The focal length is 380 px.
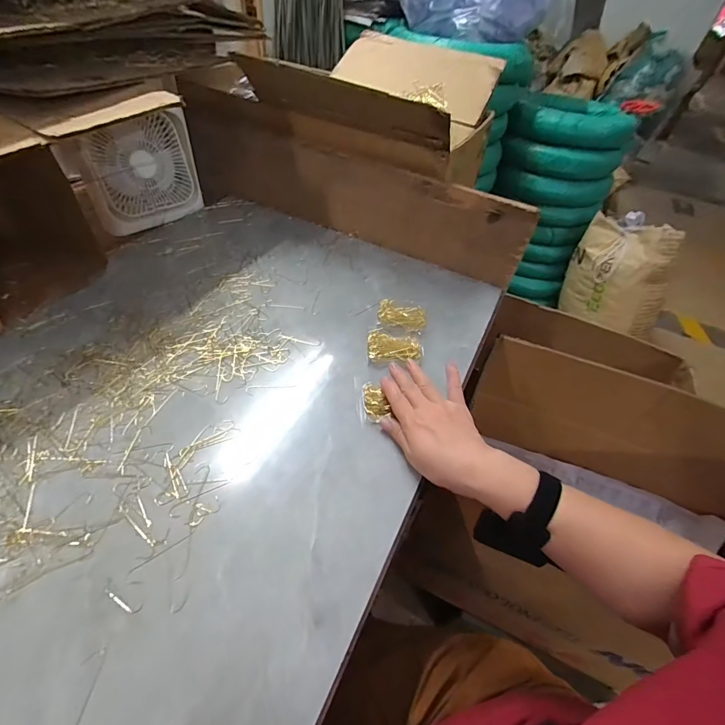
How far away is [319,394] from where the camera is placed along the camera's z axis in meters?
0.474

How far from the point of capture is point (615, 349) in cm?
109.5

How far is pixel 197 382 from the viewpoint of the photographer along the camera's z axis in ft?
1.537

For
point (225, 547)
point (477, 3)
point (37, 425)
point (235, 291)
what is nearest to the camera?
point (225, 547)

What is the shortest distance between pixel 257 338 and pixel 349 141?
38.3 cm

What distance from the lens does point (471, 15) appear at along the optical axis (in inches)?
42.82

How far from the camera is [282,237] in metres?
0.736

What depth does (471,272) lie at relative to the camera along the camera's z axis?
0.706m

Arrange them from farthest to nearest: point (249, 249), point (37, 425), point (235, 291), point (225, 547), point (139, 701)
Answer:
point (249, 249) > point (235, 291) > point (37, 425) > point (225, 547) > point (139, 701)

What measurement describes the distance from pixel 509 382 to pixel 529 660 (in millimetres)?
471

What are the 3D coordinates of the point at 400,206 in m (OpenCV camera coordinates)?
(0.066, -0.275, 0.670)

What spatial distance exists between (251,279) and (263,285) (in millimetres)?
24

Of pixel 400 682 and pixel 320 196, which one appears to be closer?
pixel 400 682

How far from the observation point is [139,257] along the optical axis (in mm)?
636

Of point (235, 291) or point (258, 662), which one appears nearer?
point (258, 662)

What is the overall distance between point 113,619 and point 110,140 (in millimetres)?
707

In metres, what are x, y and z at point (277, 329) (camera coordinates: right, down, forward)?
(-0.124, -0.048, 0.550)

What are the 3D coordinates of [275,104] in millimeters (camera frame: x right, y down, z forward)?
(-157, -461, 683)

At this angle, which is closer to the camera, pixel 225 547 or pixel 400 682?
pixel 225 547

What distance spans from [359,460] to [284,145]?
2.071 ft

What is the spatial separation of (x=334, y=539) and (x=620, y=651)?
0.561 metres

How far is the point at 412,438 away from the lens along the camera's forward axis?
400 millimetres

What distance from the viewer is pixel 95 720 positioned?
260 millimetres
